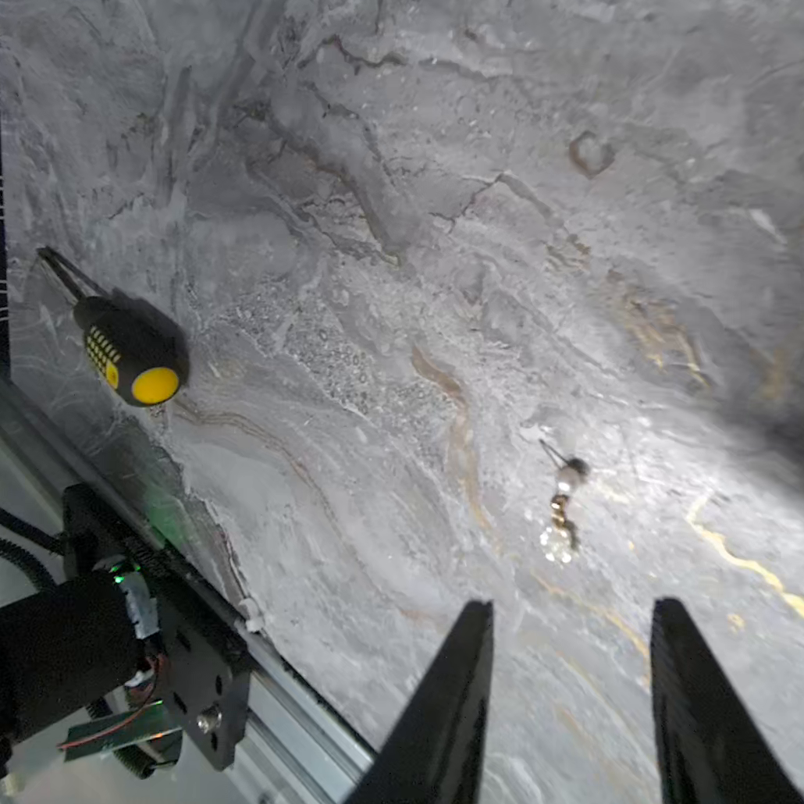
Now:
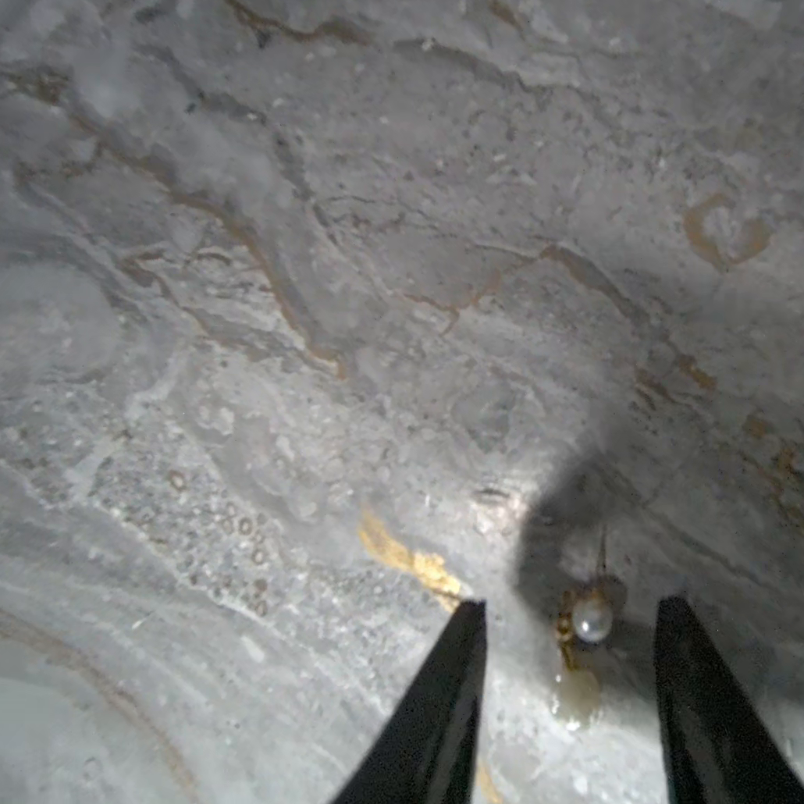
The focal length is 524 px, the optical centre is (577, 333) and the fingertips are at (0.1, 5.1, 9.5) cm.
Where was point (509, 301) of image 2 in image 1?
[480, 211]
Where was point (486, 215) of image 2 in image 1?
[467, 159]
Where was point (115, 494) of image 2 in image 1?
[294, 345]
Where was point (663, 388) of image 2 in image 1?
[562, 256]
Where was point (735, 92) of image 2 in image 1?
[593, 65]
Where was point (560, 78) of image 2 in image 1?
[501, 70]
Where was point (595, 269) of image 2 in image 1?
[524, 186]
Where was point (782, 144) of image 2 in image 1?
[620, 94]
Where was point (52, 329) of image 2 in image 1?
[264, 251]
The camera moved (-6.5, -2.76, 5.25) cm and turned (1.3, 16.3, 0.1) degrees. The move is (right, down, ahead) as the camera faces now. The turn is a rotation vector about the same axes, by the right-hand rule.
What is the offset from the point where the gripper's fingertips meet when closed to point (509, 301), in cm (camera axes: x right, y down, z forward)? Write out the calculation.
Match in image 1: (480, 211)
Lens distortion: small
Without the rotation = (480, 211) rotated by (-1.3, -16.3, -0.1) degrees = (313, 212)
Disparity in x = 313 - 509 = -196 px
Pixels from centre = 313 - 577 = -264 px
Depth = (focal length * move right - pixels from centre * move ahead) / disparity = (524 * (-6.5) - (-264) * 5.25) / (-196) = (-3406 - (-1386)) / (-196) = -2020 / (-196) = 10.3 cm
Right of the camera = (x - centre x) * depth / focal length = (509 - 577) * 10.3 / 524 = -1.3 cm
Down from the camera = (y - centre y) * depth / focal length = (301 - 333) * 10.3 / 524 = -0.6 cm
Offset = (right, down, depth) - fingertips = (-1.3, -0.6, 10.3) - (0.1, 5.1, 9.5) = (-1.4, -5.7, 0.8) cm
If I closed now, would that point be between the fingertips? no
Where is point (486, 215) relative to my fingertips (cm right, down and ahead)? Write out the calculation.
Match in image 1: (467, 159)
Lens distortion: small
Without the rotation = (467, 159) rotated by (-1.3, -16.3, -0.1) degrees = (298, 154)
Disparity in x = 298 - 486 = -188 px
Pixels from centre = 298 - 577 = -279 px
Depth = (focal length * move right - pixels from centre * move ahead) / disparity = (524 * (-6.5) - (-279) * 5.25) / (-188) = (-3406 - (-1464.75)) / (-188) = -1941.25 / (-188) = 10.3 cm
Right of the camera = (x - centre x) * depth / focal length = (486 - 577) * 10.3 / 524 = -1.8 cm
Down from the camera = (y - centre y) * depth / focal length = (215 - 333) * 10.3 / 524 = -2.3 cm
Offset = (right, down, depth) - fingertips = (-1.8, -2.3, 10.3) - (0.1, 5.1, 9.5) = (-1.9, -7.4, 0.8) cm
If I closed now, would that point be between the fingertips? no
